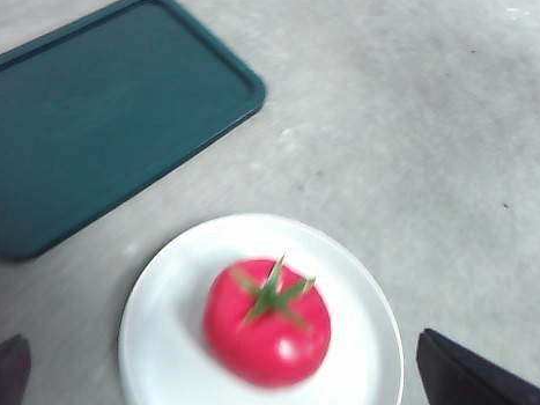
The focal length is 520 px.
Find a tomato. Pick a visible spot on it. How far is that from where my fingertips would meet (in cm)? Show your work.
Where the fingertips would meet: at (230, 346), depth: about 12.3 cm
Tomato: at (267, 321), depth: about 30.0 cm
Forward = object depth - fingertip depth = 30.0 - 12.3 = 17.7 cm
Right of the fingertips: about 2.3 cm
Down from the fingertips: about 2.8 cm
Distance = sqrt(forward^2 + right^2 + down^2) = sqrt(17.7^2 + 2.3^2 + 2.8^2) = 18.1 cm
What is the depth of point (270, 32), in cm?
51.3
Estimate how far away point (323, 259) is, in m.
0.39
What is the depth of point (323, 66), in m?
0.50
